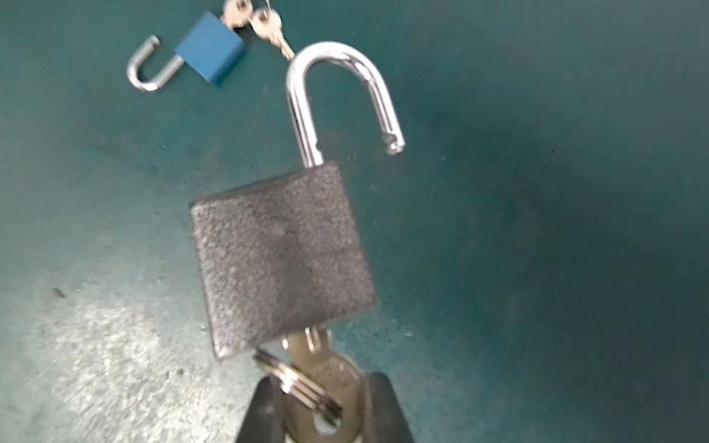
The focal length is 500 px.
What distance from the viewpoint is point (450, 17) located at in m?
0.227

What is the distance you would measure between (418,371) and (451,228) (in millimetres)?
56

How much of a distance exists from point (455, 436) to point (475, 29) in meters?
0.163

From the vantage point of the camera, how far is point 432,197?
0.731 feet

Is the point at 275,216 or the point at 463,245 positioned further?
the point at 463,245

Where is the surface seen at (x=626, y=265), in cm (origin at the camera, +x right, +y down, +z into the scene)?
(11.1, 1.5, 22.0)

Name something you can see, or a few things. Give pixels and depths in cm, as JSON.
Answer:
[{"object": "black padlock", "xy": [280, 261], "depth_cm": 9.7}, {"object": "key", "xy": [323, 410], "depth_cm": 9.1}]

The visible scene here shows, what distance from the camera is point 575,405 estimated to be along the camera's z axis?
0.714 feet

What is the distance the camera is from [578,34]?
22.5 cm

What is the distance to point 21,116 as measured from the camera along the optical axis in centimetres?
22.9

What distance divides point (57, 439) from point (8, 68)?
16.2 centimetres

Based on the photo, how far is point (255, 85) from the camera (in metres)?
0.227

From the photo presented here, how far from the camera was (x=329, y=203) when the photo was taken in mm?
100

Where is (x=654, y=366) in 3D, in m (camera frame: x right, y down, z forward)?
(0.117, 0.051, 0.218)

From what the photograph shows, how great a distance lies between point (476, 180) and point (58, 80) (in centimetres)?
20.5

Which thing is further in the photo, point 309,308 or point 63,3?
point 63,3

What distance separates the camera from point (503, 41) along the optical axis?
0.226 meters
